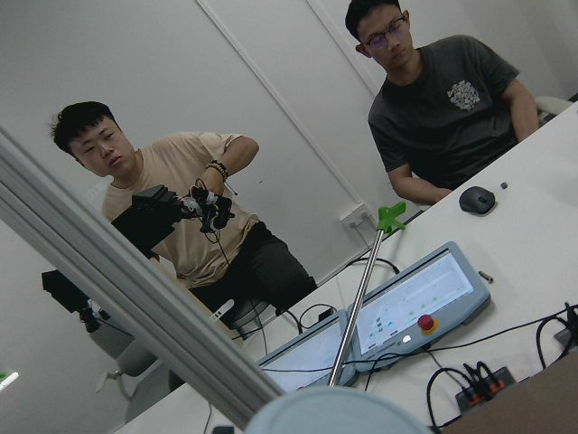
**Which one is more distant from the lens: the point at (154, 343) or the point at (279, 221)?**
The point at (279, 221), I'd say.

**How far does the camera sit from the point at (142, 44)?**
Roughly 2.10 metres from the viewpoint.

**What's the camera depth reading for the point at (330, 223)?**
2.49 metres from the camera.

**For the point at (547, 205) and the point at (358, 166), which is farther from the camera?**
Looks like the point at (358, 166).

